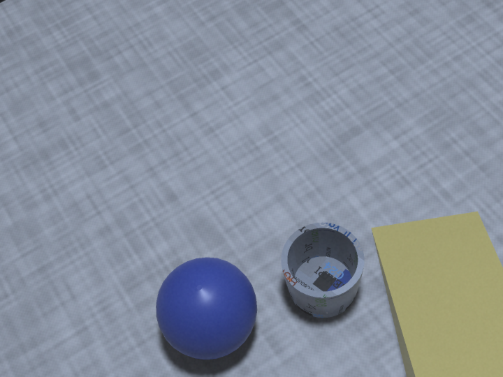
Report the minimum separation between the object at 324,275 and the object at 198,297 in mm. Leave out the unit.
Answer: 22
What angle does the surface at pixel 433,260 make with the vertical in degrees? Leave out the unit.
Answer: 75
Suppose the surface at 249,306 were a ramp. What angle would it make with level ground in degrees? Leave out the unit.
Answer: 66
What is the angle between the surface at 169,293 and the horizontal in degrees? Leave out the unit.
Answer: 37
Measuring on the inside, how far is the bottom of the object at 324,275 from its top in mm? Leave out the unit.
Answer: 38
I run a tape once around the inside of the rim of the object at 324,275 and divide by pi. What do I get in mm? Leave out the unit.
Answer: 46
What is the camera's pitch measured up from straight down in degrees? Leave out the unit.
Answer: 31
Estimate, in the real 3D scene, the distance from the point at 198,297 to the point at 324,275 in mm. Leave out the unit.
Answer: 107
